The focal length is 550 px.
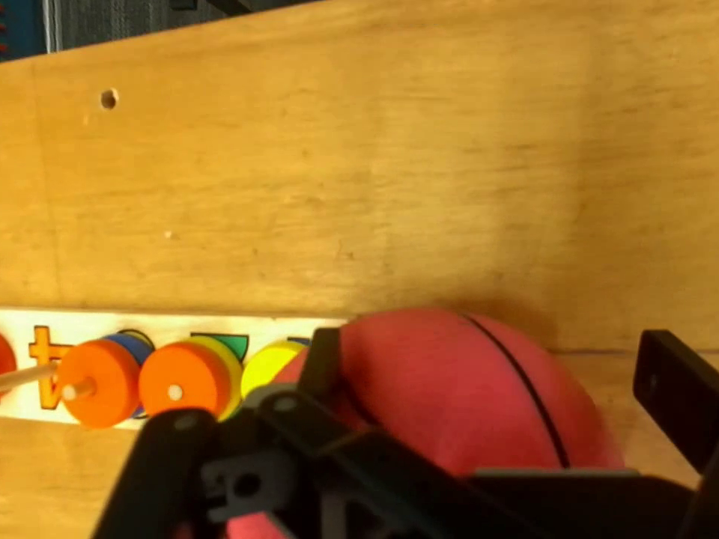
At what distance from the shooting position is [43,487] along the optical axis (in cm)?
29.2

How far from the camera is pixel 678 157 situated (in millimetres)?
183

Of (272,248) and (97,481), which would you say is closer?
(272,248)

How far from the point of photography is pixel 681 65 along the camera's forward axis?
0.181 metres

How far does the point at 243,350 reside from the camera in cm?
23.3

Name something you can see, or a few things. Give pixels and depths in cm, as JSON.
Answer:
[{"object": "peg board", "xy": [97, 322], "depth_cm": 25.8}]

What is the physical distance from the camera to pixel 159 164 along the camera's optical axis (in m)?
0.251

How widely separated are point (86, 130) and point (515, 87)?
0.194 meters

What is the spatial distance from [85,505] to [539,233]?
0.257 meters

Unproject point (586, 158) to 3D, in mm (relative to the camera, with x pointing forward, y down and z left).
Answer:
(193, -40, -81)

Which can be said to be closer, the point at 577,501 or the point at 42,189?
the point at 577,501

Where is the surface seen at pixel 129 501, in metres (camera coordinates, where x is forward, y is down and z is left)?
(0.088, 0.037, 0.036)

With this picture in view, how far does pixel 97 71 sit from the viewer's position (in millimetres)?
257

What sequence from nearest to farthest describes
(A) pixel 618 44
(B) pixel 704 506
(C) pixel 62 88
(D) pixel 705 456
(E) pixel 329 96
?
(B) pixel 704 506, (D) pixel 705 456, (A) pixel 618 44, (E) pixel 329 96, (C) pixel 62 88

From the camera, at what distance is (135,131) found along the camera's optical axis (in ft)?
0.831

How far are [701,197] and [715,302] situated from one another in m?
0.037

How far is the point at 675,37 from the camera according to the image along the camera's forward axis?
0.181 metres

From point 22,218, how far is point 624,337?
0.279 metres
